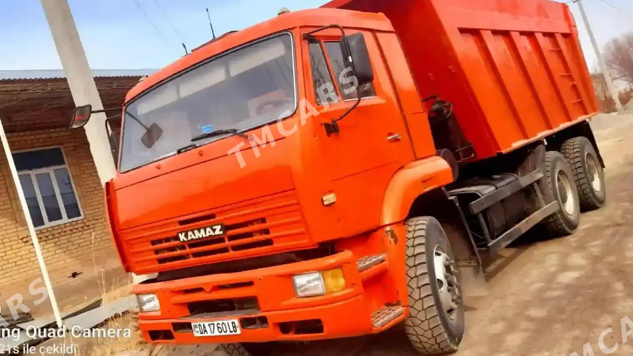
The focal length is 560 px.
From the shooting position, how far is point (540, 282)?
5138 mm

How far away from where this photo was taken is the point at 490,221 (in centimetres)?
517

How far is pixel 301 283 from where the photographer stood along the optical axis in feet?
10.9

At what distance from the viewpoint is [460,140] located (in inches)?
213

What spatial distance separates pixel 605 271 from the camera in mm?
4946

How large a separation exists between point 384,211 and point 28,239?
28.2 ft

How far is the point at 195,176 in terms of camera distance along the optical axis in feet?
11.8

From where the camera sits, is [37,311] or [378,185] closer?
[378,185]

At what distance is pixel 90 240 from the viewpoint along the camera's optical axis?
36.8ft

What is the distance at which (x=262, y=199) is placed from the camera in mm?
3358

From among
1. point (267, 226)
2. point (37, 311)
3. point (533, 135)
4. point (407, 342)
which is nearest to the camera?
point (267, 226)

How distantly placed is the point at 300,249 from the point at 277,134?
2.32ft

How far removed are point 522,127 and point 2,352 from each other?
20.1ft

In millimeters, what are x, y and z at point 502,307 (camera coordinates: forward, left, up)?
(4689, -1558, -1082)

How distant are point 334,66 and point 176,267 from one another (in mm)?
1758

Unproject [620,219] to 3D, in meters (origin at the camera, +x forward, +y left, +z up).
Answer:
(6.76, -3.68, -0.50)

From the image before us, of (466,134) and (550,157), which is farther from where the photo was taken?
(550,157)

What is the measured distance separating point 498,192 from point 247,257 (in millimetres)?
2890

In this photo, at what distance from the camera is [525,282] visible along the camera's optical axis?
524 cm

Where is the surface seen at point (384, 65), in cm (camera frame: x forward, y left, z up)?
(434, -53, 88)

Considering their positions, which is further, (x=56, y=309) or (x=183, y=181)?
(x=56, y=309)

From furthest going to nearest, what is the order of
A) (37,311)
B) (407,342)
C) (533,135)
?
(37,311) → (533,135) → (407,342)

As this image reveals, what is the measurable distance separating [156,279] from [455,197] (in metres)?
2.48
